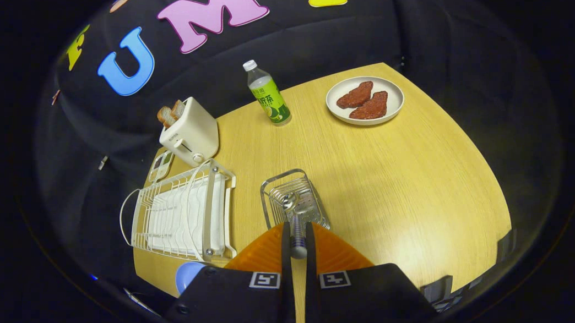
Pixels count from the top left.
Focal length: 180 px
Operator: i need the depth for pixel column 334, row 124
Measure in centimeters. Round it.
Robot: 42 cm.
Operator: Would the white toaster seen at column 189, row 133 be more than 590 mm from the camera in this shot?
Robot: Nope.
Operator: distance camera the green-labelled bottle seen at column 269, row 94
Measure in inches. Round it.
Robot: 16 in.
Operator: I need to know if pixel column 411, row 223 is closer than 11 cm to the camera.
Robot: Nope.
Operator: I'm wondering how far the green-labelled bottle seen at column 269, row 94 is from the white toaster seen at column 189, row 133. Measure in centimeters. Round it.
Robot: 25 cm.
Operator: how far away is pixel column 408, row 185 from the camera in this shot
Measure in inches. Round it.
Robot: 10 in.
